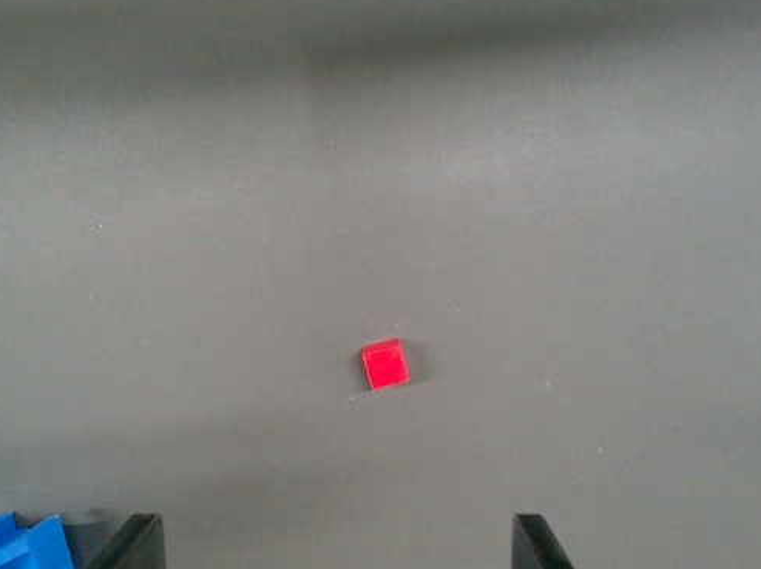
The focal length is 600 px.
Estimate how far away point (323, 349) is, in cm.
58.6
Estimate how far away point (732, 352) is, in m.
0.58
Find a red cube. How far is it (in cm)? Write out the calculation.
Pixel: (383, 358)
Opposite edges: (379, 342), (390, 386)
Span in the image = √((390 - 379)² + (386 - 342)²) = 45 px
True span ≈ 4.3 cm
Depth = focal length · true span / span in the image = 600 · 4.3 / 45 = 57.3 cm
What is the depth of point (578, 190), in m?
0.56
